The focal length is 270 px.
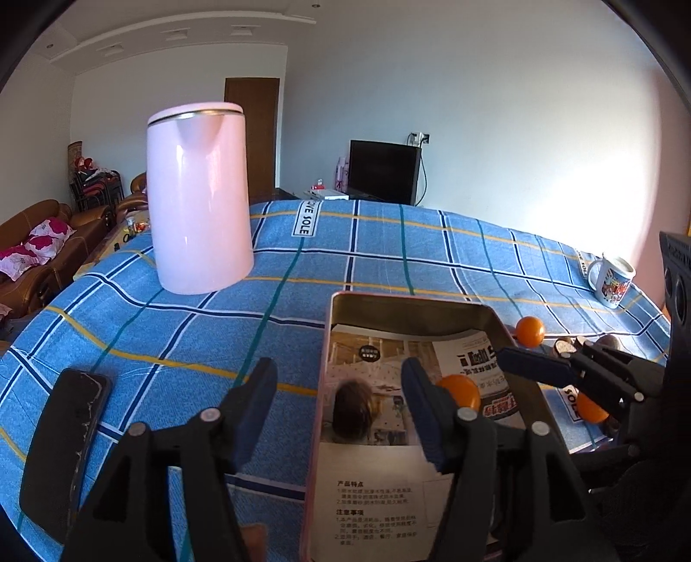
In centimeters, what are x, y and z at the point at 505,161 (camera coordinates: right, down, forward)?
(90.3, -72.4, 107.3)

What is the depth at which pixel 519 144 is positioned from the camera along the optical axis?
0.962 m

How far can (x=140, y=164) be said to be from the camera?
2.693 meters

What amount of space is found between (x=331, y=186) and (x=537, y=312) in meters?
2.742

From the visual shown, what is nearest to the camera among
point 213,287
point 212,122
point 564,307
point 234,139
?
point 212,122

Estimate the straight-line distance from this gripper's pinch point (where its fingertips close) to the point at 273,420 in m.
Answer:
0.070

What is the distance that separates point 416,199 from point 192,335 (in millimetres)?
1795

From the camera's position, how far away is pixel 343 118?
2.217 meters

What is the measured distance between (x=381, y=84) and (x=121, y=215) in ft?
9.989

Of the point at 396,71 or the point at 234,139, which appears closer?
the point at 234,139

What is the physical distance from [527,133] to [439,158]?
0.652 metres

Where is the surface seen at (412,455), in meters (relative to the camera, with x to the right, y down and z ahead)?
(0.048, 0.102, 0.142)

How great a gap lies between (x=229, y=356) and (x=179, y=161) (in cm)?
19.7

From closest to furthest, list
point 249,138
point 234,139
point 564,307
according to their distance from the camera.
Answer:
1. point 234,139
2. point 564,307
3. point 249,138

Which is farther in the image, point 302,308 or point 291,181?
point 291,181

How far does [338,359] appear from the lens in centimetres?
21.3

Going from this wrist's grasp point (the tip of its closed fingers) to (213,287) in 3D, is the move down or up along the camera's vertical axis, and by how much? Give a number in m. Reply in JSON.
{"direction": "up", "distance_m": 0.044}

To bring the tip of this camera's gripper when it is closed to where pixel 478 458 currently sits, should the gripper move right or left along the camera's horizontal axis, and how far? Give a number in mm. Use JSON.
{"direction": "right", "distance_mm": 38}

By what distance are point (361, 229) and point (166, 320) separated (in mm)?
307

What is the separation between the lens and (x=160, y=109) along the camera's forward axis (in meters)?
2.441

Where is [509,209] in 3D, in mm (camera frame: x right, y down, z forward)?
(926, -465, 1151)

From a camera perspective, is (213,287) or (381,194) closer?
(213,287)

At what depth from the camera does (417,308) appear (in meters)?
0.233

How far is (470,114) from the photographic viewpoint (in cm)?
113.6

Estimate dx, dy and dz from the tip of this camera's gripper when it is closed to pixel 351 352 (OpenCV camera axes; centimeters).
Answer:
(1.1, 1.3, 9.0)

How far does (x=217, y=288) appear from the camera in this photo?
28.8 cm

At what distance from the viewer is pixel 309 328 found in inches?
9.61
